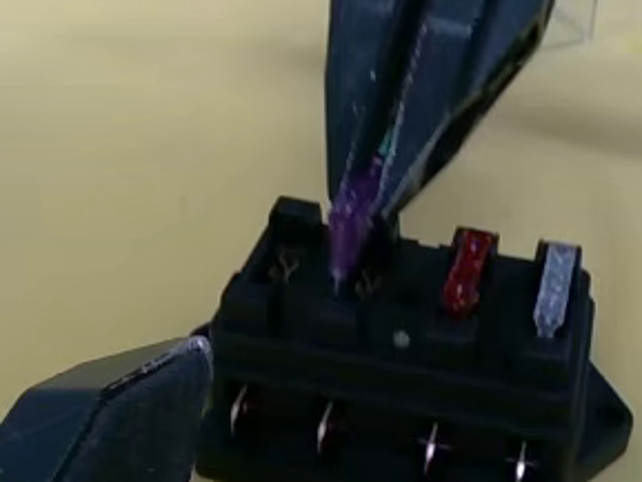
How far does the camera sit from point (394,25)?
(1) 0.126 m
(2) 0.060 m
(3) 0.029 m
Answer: (1) 0.126 m
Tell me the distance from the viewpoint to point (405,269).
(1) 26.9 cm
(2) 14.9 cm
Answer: (2) 14.9 cm
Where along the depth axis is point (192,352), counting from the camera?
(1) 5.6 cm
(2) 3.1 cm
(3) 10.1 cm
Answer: (3) 10.1 cm
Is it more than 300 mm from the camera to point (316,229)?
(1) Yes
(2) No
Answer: (2) No
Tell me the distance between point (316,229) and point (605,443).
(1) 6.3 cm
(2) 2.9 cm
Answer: (1) 6.3 cm
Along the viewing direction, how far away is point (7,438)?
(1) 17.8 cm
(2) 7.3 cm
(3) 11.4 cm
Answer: (2) 7.3 cm
